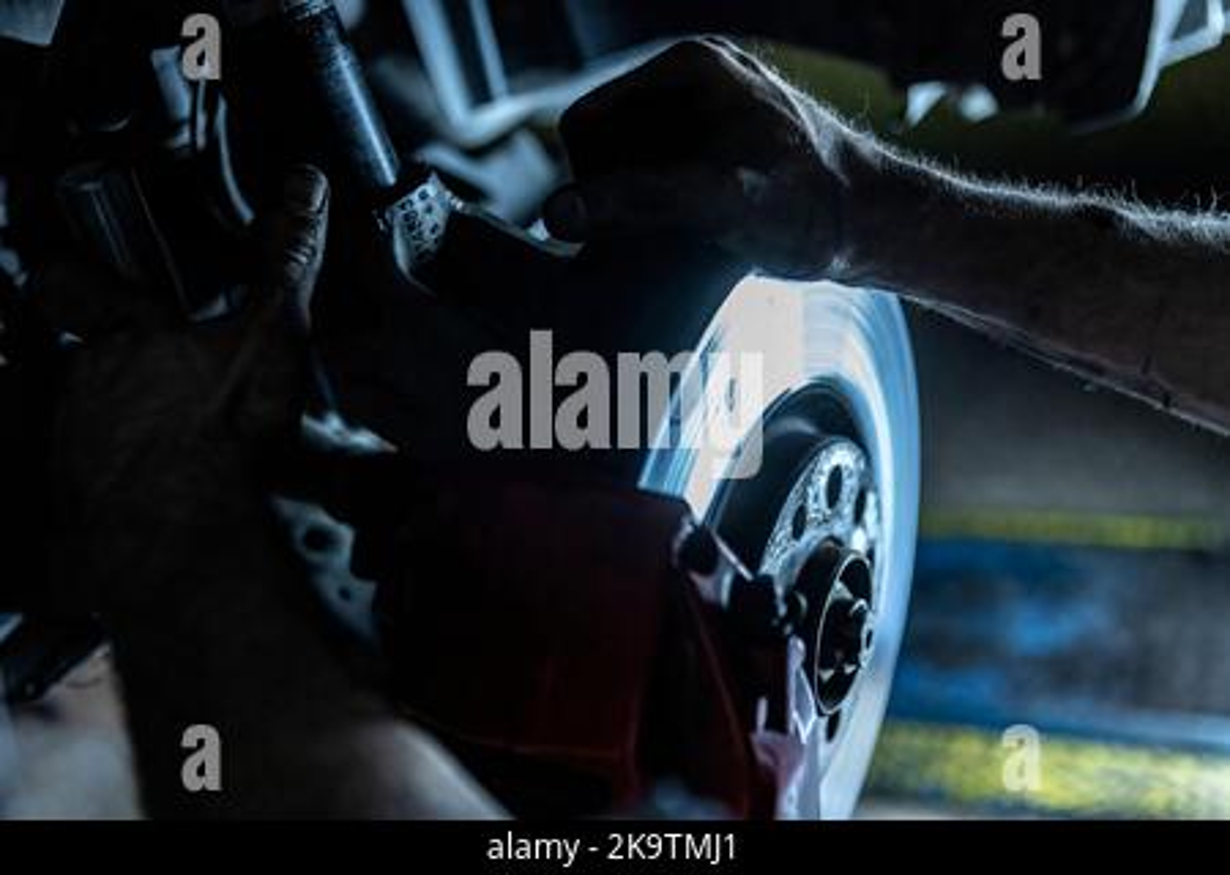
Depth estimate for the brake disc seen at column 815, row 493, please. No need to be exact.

I'd say 1190 mm.

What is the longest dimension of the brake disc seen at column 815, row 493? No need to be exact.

Looks like 290 mm.

